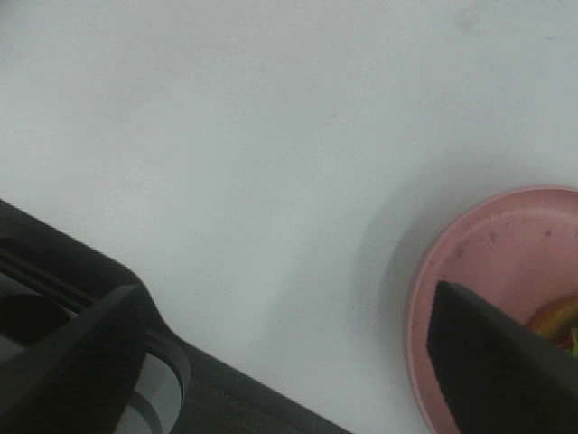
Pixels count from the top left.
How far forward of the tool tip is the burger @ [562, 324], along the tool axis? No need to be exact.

Something like 15 centimeters.

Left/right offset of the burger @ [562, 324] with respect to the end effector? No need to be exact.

19 centimeters right, roughly.

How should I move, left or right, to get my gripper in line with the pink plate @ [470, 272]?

Right, as far as I can tell.

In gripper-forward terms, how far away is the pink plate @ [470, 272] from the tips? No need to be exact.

Approximately 17 centimeters.

